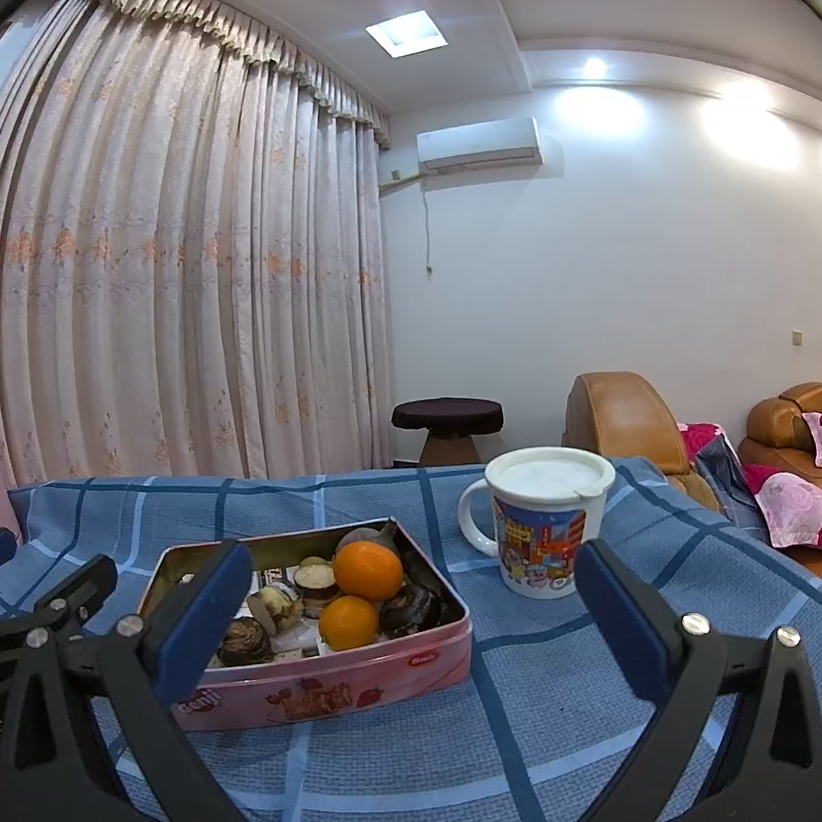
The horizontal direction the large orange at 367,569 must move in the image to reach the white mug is right.
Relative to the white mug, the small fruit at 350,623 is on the left in the image.
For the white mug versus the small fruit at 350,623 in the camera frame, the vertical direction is up.
